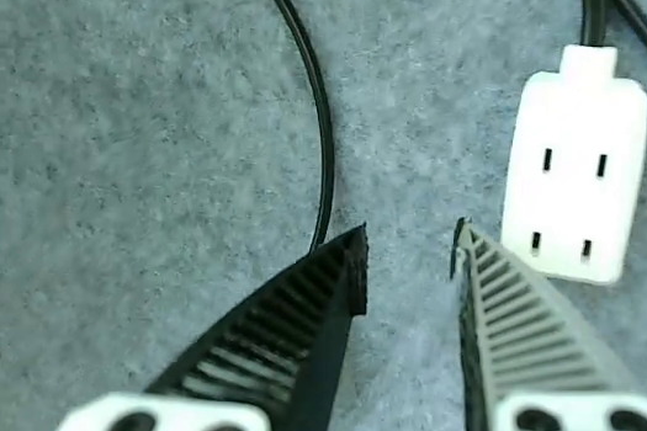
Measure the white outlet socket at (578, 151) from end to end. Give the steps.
Real size ≈ 5.4 cm
Endpoints: (556, 276), (597, 47)
Size in the image = √((597 - 556)² + (276 - 47)²) = 233 px
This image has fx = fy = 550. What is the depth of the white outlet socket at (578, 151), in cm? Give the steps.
Depth = focal length · real size / size in the image = 550 · 5.4 / 233 = 12.7 cm
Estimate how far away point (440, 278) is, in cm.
17.2
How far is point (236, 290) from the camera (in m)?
0.196
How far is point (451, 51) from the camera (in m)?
0.148
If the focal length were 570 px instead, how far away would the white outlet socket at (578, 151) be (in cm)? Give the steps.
Depth = focal length · real size / size in the image = 570 · 5.4 / 233 = 13.2 cm
